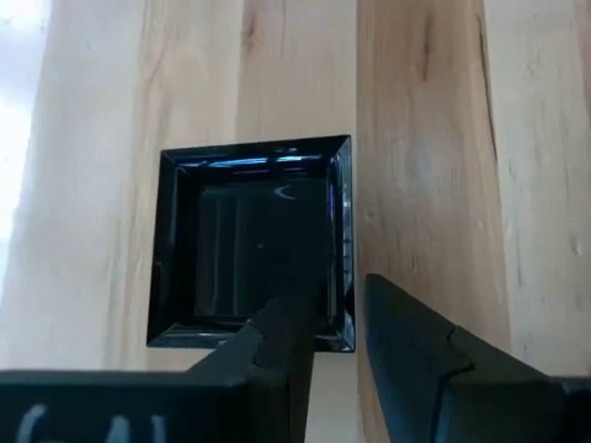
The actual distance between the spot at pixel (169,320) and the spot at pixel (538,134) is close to 5 inches.
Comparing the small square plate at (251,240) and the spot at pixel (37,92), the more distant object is the spot at pixel (37,92).
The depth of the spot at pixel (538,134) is 4 inches.
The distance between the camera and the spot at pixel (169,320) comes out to 4 inches.
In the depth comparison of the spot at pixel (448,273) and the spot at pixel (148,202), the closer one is the spot at pixel (448,273).
